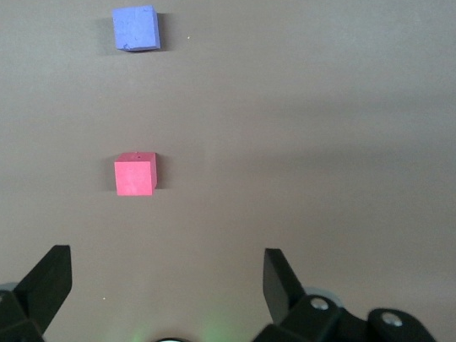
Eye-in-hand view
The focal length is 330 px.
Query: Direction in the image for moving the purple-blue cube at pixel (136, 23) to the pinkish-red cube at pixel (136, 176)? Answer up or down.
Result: down
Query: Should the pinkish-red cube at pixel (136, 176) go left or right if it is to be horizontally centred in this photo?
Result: right
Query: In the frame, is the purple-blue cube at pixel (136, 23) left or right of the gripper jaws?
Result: left
